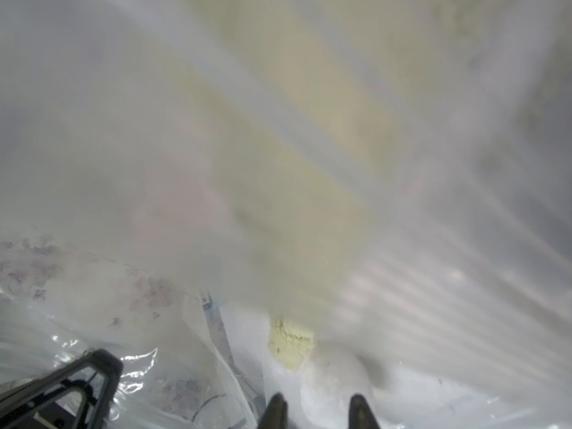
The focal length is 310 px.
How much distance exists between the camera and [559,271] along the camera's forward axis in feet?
0.282

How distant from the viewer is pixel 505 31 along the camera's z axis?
0.087 metres

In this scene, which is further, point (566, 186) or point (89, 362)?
point (89, 362)

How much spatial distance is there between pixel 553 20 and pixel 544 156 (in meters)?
0.032

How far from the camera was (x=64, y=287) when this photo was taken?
0.613 metres

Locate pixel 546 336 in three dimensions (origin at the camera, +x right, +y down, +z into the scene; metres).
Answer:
(0.085, 0.037, 0.092)

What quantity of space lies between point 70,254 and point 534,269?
29.76 inches

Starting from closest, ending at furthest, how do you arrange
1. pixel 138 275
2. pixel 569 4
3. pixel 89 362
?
pixel 569 4 → pixel 89 362 → pixel 138 275

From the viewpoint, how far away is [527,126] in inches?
3.41

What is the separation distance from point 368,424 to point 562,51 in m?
0.101

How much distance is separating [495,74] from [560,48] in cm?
1.7

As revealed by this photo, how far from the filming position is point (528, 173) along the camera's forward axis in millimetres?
89

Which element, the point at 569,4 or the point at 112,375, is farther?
the point at 112,375

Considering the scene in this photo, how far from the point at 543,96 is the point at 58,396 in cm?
22.7

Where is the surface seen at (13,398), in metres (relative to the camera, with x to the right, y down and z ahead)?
(-0.131, 0.084, 0.156)

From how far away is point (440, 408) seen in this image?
0.134 meters

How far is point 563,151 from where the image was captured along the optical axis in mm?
80

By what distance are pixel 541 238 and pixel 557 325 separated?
0.027 metres

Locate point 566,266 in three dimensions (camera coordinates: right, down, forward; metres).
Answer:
(0.083, 0.014, 0.084)

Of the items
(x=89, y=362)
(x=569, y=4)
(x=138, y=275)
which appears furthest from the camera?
(x=138, y=275)

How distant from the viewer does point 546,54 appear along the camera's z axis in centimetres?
8.0

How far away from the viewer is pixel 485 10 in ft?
0.299
